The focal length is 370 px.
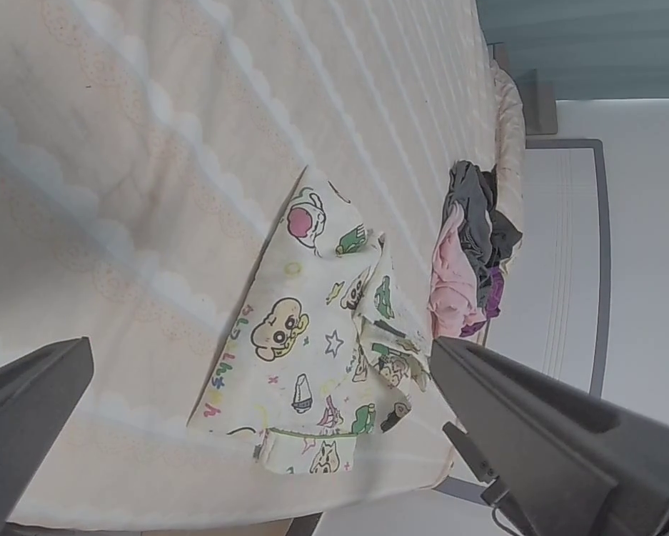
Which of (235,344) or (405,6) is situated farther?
(405,6)

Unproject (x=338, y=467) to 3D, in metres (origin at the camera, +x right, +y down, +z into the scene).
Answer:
(0.010, 0.209, 0.384)

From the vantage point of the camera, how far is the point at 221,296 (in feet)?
0.801

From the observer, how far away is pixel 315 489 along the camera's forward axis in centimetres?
43.4

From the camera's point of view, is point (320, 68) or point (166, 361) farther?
point (320, 68)

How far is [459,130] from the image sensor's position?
790 millimetres

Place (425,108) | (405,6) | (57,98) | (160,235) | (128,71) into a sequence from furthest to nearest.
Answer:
(425,108), (405,6), (160,235), (128,71), (57,98)

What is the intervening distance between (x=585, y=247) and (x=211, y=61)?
61.45 inches

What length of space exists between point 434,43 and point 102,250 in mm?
675

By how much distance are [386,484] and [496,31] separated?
178.9 centimetres

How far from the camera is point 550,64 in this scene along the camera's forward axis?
1.558 m

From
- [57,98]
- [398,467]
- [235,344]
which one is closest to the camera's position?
[57,98]

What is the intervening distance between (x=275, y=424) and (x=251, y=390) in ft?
0.144

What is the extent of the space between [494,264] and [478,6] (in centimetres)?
118.2

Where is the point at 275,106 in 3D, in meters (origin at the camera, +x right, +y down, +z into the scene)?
(-0.042, -0.119, 0.257)

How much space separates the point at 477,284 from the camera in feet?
2.559

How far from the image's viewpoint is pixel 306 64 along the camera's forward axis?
11.10 inches

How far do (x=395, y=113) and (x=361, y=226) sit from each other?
0.701ft

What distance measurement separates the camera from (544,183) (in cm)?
152.3

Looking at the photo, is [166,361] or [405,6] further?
[405,6]

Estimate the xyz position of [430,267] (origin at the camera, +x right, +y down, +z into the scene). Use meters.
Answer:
(0.172, 0.003, 0.678)

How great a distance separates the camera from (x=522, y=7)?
1.267m

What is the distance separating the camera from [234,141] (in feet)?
0.747
